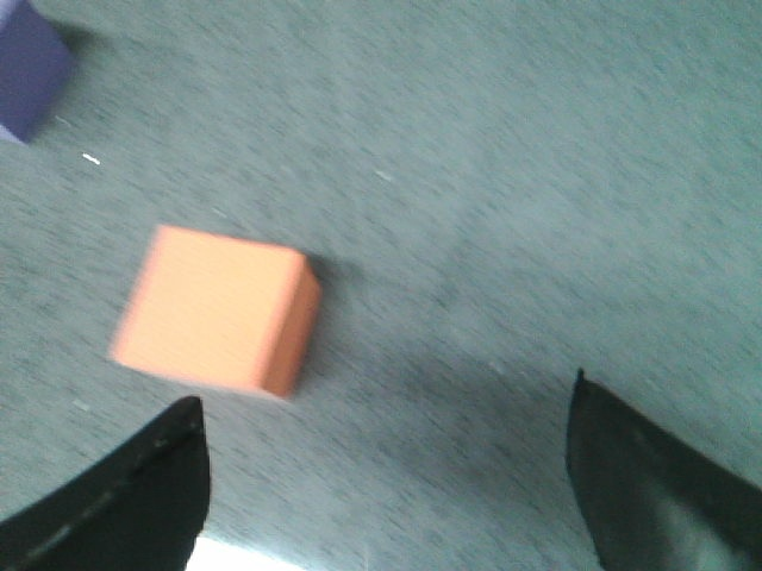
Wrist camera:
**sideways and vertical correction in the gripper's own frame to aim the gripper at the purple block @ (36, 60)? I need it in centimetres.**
18.7 centimetres to the left, 6.6 centimetres up.

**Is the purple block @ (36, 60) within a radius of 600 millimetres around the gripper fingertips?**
Yes.

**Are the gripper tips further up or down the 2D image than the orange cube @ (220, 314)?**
Down.

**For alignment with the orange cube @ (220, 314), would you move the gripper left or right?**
Left.

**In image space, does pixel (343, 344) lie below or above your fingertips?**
Above.

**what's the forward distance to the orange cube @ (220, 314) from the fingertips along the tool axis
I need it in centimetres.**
Approximately 11.8 centimetres.

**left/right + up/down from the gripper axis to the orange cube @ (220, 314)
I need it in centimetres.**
6.7 centimetres to the left, 2.9 centimetres down.

